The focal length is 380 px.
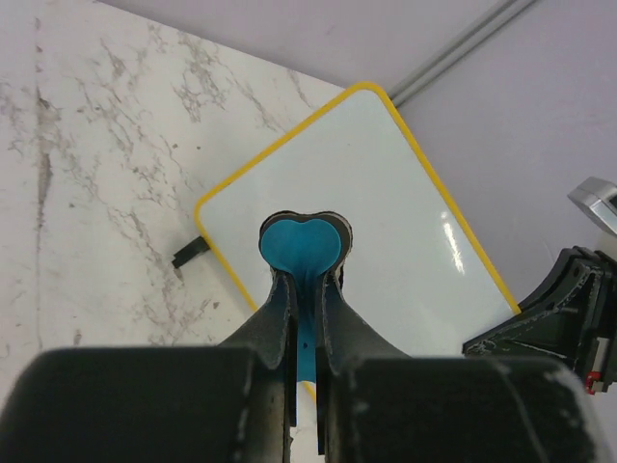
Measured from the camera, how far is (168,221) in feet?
1.25

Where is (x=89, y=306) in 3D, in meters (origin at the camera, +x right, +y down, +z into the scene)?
(-0.187, 0.061, 0.312)

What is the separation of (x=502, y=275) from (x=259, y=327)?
58.2cm

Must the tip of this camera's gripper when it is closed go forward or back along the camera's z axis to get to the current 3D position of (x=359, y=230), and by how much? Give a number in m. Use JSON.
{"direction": "forward", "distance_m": 0.190}

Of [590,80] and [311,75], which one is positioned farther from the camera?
[311,75]

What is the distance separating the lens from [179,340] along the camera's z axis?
34.7 cm

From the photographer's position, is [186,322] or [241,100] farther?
[241,100]

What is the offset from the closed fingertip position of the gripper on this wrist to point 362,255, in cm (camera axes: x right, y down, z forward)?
(4.5, 0.2, 19.4)

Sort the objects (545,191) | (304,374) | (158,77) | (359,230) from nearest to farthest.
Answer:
(304,374)
(359,230)
(158,77)
(545,191)

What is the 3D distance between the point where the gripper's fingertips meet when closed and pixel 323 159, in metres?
0.20

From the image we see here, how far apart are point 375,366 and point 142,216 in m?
0.37

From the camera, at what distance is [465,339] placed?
1.093 ft

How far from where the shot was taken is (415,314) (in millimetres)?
341

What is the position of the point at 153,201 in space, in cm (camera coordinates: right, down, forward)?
(-16.1, -3.2, 37.9)

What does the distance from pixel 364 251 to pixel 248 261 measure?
4.47 inches

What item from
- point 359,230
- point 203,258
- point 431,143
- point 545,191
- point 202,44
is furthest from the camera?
point 431,143

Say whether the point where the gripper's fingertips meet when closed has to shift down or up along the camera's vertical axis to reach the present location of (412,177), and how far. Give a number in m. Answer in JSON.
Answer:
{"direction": "up", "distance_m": 0.065}

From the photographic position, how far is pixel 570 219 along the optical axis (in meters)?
0.52

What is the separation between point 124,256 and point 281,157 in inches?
6.63

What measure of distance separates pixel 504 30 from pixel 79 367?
2.320 feet

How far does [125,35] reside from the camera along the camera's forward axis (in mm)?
428

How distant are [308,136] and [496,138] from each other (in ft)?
1.30

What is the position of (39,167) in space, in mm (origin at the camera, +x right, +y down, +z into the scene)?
(-240, -57, 326)

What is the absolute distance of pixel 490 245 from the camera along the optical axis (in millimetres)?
600

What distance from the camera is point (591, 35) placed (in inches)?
19.50

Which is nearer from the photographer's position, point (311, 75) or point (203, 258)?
point (203, 258)

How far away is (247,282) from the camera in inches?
14.73
